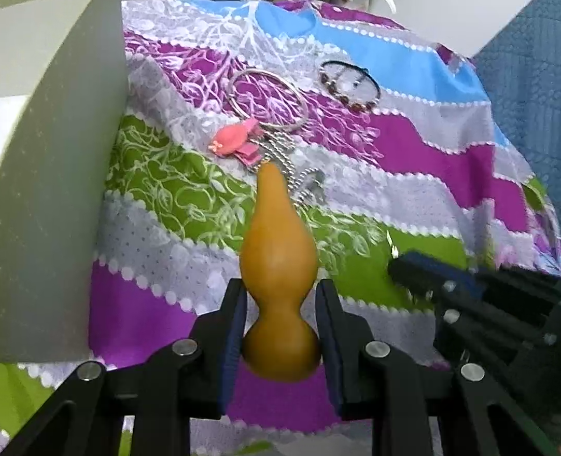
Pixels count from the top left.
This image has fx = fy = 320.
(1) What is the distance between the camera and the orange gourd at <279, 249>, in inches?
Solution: 4.3 inches
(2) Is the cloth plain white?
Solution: No, the cloth has colourful stripes and patterns.
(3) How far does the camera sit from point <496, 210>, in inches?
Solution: 10.6 inches
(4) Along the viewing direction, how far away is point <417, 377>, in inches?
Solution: 2.6 inches
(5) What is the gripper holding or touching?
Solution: A yellow-orange gourd-shaped object
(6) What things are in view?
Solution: A gourd-shaped object, black gripper fingers, a black mechanical arm, a pale box, a bracelet, a ring-shaped band, a pink item with a chain, and a striped patterned cloth.
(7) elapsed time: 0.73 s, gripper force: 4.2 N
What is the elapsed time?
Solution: 0.73 s
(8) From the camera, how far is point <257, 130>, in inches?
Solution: 8.0 inches
